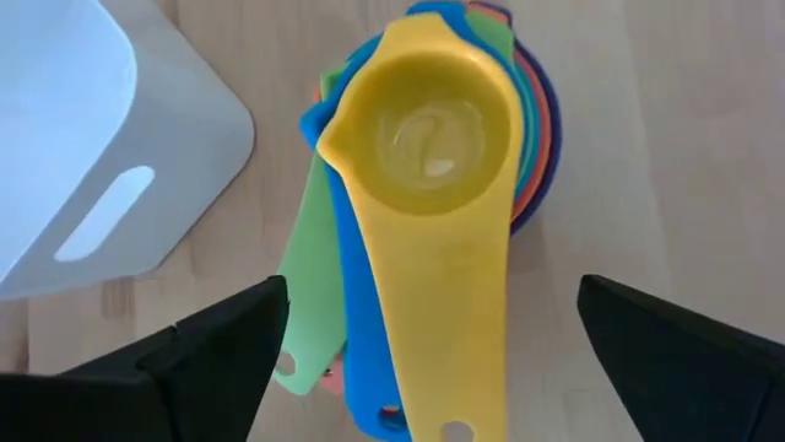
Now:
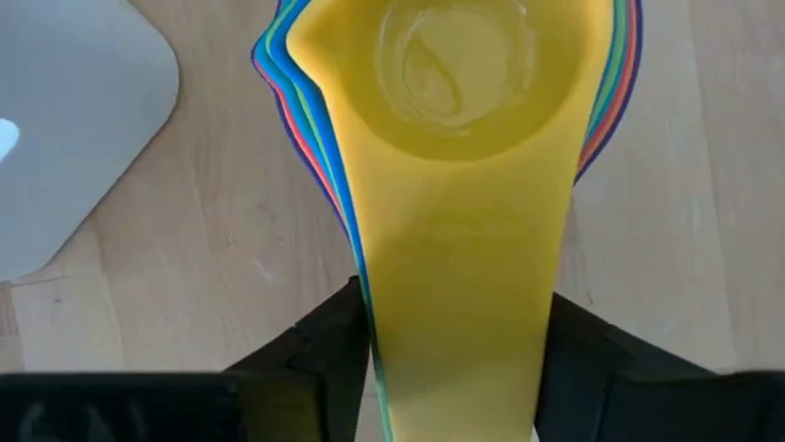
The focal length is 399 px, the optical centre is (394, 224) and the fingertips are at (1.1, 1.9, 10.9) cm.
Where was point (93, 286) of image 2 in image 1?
[185, 283]
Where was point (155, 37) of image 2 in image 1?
[239, 109]
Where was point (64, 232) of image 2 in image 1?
[170, 243]
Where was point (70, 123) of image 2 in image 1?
[181, 168]
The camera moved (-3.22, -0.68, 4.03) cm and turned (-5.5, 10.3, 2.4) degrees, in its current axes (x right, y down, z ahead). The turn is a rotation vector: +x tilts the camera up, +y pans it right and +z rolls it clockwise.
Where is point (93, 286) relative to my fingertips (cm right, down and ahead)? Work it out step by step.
Same point in image 1: (185, 283)
Lens distortion: small
Corrected for the turn = (185, 283) rotated by (5.5, -10.3, -2.4) degrees = (88, 260)
Shift in y = 260 - 286 = -26 px
Pixels from centre = 260 - 224 = 36 px
Depth = (focal length * move down - pixels from centre * move ahead) / shift = (399 * (-0.68) - 36 * 4.03) / (-26) = (-271.32 - 145.08) / (-26) = -416.4 / (-26) = 16.0 cm
Right of the camera = (x - centre x) * depth / focal length = (93 - 394) * 16.0 / 399 = -12.1 cm
Down from the camera = (y - centre y) * depth / focal length = (286 - 224) * 16.0 / 399 = 2.5 cm
Offset = (right, down, depth) - fingertips = (-12.1, 2.5, 16.0) - (1.1, 1.9, 10.9) = (-13.2, 0.6, 5.1) cm
If I closed now, would that point be between the fingertips? no
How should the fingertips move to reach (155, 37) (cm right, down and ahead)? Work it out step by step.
Same point in image 1: (239, 109)
Lens distortion: small
Corrected for the turn = (239, 109) rotated by (5.5, -10.3, -2.4) degrees = (135, 62)
Shift in y = 62 - 37 = 25 px
Pixels from centre = 62 - 224 = -162 px
Depth = (focal length * move down - pixels from centre * move ahead) / shift = (399 * (-0.68) - (-162) * 4.03) / 25 = (-271.32 - (-652.86)) / 25 = 381.54 / 25 = 15.3 cm
Right of the camera: about -9.3 cm
Down from the camera: about -7.3 cm
Offset = (right, down, depth) - fingertips = (-9.3, -7.3, 15.3) - (1.1, 1.9, 10.9) = (-10.4, -9.2, 4.4) cm
If I closed now, would that point be between the fingertips? no
